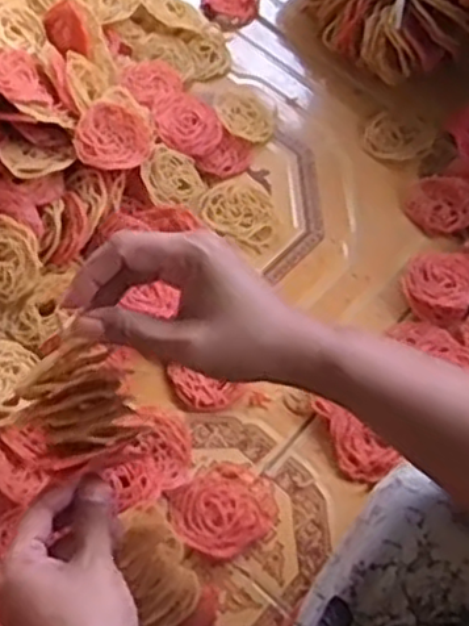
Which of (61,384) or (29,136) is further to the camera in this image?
(29,136)

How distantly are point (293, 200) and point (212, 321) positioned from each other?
1.021ft

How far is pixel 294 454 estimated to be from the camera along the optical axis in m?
0.62

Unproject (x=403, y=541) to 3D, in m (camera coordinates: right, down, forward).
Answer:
(0.094, 0.126, 0.501)

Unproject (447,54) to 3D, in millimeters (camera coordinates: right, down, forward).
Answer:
(184, -224, 758)

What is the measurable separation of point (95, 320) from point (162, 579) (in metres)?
0.17

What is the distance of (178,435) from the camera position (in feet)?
2.01

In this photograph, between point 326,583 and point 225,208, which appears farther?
point 225,208

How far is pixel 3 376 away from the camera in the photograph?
0.59 m

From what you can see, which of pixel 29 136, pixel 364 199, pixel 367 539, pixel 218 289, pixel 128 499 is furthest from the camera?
pixel 364 199

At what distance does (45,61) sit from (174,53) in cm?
14.8

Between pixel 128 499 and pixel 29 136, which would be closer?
pixel 128 499

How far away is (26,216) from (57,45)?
0.16 meters

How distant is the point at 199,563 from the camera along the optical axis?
0.58 m

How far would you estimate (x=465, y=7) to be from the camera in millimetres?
714

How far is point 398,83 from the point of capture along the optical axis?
77.3 cm

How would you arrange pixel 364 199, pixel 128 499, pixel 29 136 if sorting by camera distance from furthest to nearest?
pixel 364 199 → pixel 29 136 → pixel 128 499

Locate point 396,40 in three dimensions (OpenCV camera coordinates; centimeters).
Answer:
(13.9, -23.5, 74.8)

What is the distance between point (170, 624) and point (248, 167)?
1.251 feet

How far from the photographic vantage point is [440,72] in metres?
0.77

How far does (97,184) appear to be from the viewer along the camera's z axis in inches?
26.29

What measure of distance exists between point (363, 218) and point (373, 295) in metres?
0.08

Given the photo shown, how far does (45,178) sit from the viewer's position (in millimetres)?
662
